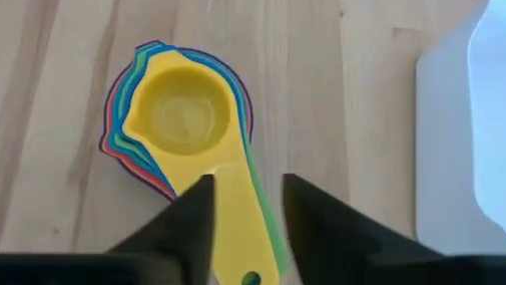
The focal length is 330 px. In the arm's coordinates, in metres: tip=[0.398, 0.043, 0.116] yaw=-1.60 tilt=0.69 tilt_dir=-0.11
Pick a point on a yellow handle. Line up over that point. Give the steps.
Yellow handle: pixel (239, 241)
Where the gripper would land: (231, 203)
Offset right in the image ≈ 0.004 m
Offset up in the image ≈ -0.017 m
Image right, in the arm's axes = (cos(yaw), sin(yaw)) = (cos(-1.60), sin(-1.60)) = (-0.029, -1.000)
Image up, in the arm's axes = (-sin(yaw), cos(yaw)) = (1.000, -0.029)
Move = offset right × image right + offset up × image up = 0.004 × (-0.029, -1.000) + (-0.017) × (1.000, -0.029) = (-0.017, -0.004) m
Goal = tip + move = (0.398, 0.043) + (-0.017, -0.004) = (0.381, 0.039) m
Distance to move = √((-0.017)² + (-0.004)²) = 0.017 m
Lined up before moving (within 0.02 m)? 0.017 < 0.02, so yes
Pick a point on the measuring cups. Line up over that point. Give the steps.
Measuring cups: pixel (179, 119)
Where the gripper would land: (231, 203)
Offset right in the image ≈ -0.025 m
Offset up in the image ≈ 0.044 m
Image right, in the arm's axes = (cos(yaw), sin(yaw)) = (cos(-1.60), sin(-1.60)) = (-0.029, -1.000)
Image up, in the arm's axes = (-sin(yaw), cos(yaw)) = (1.000, -0.029)
Move = offset right × image right + offset up × image up = -0.025 × (-0.029, -1.000) + 0.044 × (1.000, -0.029) = (0.045, 0.024) m
Goal = tip + move = (0.398, 0.043) + (0.045, 0.024) = (0.443, 0.067) m
Distance to move = √(0.045² + 0.024²) = 0.051 m
Lined up before moving (within 0.02 m)? 0.051 ≥ 0.02, so no
